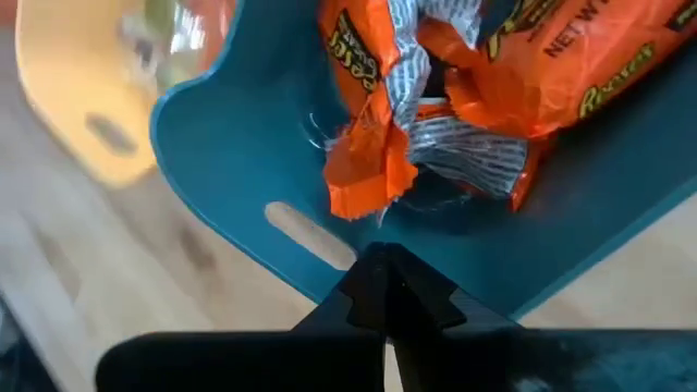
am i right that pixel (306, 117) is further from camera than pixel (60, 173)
No
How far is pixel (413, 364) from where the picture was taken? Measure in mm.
About 75 mm
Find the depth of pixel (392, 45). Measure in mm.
About 88 mm
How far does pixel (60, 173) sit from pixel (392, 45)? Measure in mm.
About 313 mm
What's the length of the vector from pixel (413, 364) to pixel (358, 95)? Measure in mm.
About 71 mm
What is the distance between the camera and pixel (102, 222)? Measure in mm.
About 260 mm
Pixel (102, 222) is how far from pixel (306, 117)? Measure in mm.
About 216 mm
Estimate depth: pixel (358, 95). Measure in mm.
About 101 mm
